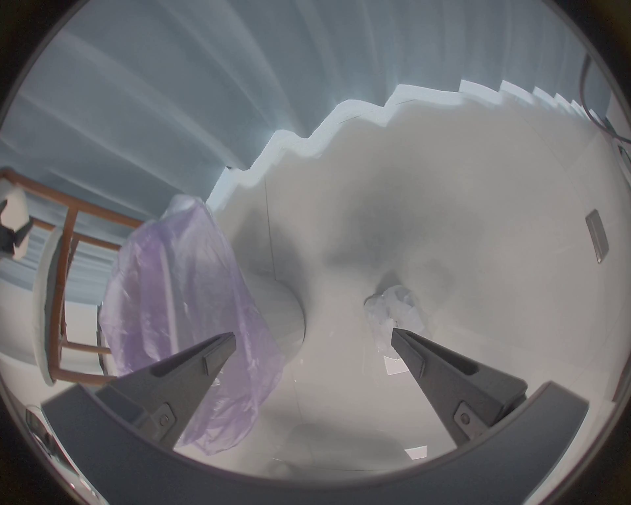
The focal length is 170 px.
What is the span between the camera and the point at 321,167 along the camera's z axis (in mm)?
372

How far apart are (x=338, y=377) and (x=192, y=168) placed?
0.615 meters

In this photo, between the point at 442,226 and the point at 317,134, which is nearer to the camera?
the point at 442,226

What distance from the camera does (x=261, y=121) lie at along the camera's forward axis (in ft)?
1.216

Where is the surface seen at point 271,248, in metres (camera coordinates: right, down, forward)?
(-0.092, -0.008, 0.363)

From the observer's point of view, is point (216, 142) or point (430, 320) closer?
point (430, 320)

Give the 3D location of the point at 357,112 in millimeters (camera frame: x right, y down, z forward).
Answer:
(118, -383, 377)

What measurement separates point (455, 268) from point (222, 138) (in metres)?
0.528

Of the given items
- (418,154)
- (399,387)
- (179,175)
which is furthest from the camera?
(179,175)

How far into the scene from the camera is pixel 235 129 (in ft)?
1.079

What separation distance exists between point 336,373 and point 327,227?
264mm

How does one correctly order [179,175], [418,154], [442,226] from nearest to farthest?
[442,226], [418,154], [179,175]

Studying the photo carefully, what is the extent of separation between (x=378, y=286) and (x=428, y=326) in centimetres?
10.2

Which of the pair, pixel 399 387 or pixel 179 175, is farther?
pixel 179 175

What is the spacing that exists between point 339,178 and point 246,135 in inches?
10.34

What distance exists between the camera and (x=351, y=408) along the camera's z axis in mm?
220

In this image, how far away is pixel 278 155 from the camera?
1.464ft

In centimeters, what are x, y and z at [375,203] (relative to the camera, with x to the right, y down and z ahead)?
(11.5, -9.2, 30.1)

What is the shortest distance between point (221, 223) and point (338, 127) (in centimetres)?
42.8

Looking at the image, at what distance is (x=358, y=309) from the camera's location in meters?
0.265

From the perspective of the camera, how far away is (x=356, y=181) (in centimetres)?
32.8

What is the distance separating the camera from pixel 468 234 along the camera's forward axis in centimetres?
22.3

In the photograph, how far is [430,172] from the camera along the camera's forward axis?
0.273m
